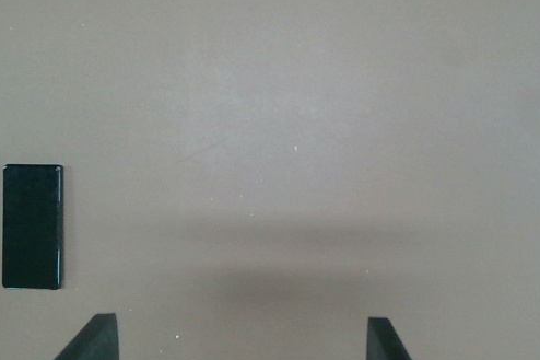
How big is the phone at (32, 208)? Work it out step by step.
Physical size ≈ 15.6 cm
Opposite edges: (32, 164), (32, 288)
Size in pixels = 288 - 164 = 124 px
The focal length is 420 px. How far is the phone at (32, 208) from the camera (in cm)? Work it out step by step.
Distance from the camera = focal length · physical size / size in pixels = 420 · 15.6 / 124 = 52.8 cm
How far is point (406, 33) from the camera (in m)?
0.525
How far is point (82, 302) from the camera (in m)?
0.536
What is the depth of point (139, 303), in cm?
53.6
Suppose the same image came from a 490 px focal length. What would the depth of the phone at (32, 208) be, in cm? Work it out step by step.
Distance from the camera = focal length · physical size / size in pixels = 490 · 15.6 / 124 = 61.6 cm
